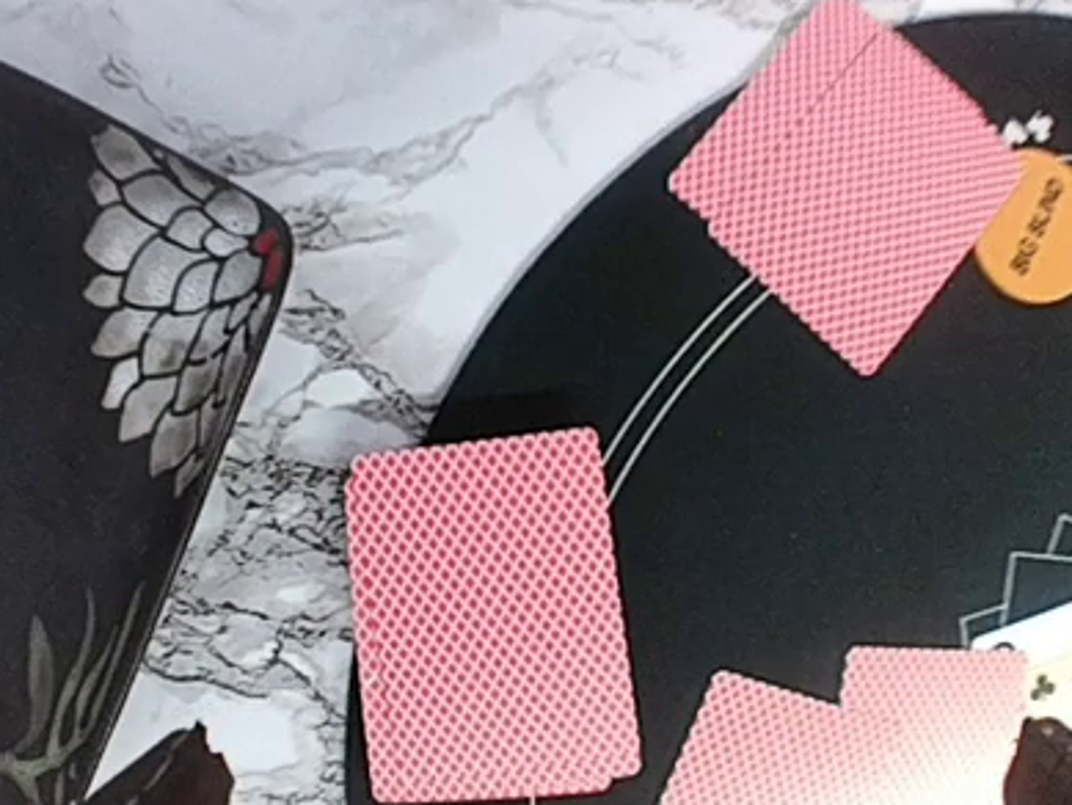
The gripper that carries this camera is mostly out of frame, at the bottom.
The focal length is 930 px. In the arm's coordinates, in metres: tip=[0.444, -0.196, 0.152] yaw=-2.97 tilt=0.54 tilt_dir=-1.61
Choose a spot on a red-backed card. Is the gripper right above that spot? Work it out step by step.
Red-backed card: pixel (494, 668)
Going straight down, the gripper lands at: (551, 570)
Gap right in the picture ≈ -0.016 m
Gap up in the picture ≈ -0.026 m
Picture right, in the arm's axes = (cos(yaw), sin(yaw)) = (cos(-2.97), sin(-2.97)) = (-0.985, -0.171)
Picture up, in the arm's axes = (-sin(yaw), cos(yaw)) = (0.171, -0.985)
Move = gap right · picture right + gap up · picture up = -0.016 · (-0.985, -0.171) + (-0.026) · (0.171, -0.985) = (0.011, 0.028) m
New position = tip + move = (0.444, -0.196) + (0.011, 0.028) = (0.455, -0.168) m
Distance to move = √(0.011² + 0.028²) = 0.030 m
Lined up (within 0.02 m)? 0.030 ≥ 0.02, so no
